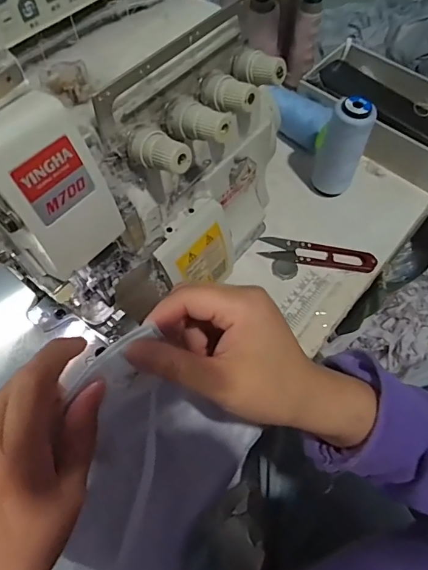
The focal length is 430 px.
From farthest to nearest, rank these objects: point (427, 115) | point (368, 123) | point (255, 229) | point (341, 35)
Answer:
point (341, 35) > point (427, 115) > point (255, 229) > point (368, 123)

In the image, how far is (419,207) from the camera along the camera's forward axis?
486 mm

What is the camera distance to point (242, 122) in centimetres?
33.2

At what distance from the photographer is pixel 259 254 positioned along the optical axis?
0.45 metres

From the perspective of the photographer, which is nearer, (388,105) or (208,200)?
(208,200)

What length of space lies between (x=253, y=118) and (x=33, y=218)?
8.22 inches

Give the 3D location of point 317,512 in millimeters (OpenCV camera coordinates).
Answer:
(134, 293, 568)

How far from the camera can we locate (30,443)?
200mm

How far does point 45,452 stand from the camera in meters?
0.21

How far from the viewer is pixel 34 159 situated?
0.629 feet

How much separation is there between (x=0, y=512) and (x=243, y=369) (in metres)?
0.13

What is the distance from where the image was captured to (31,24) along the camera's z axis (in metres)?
0.25

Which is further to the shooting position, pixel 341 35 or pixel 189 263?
pixel 341 35

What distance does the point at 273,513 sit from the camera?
0.58 m

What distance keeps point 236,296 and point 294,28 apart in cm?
41.8

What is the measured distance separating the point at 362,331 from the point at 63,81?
75.3 cm

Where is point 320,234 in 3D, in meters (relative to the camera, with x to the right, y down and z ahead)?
(0.116, -0.055, 0.464)

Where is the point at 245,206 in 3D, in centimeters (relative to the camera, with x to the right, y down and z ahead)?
(3.1, -7.8, 42.1)

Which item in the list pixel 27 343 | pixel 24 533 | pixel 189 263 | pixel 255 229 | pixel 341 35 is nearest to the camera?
pixel 24 533

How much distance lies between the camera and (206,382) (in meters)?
0.25

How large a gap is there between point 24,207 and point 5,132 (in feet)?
0.11

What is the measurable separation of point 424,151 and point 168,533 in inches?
16.98

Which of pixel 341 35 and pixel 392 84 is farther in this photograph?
pixel 341 35
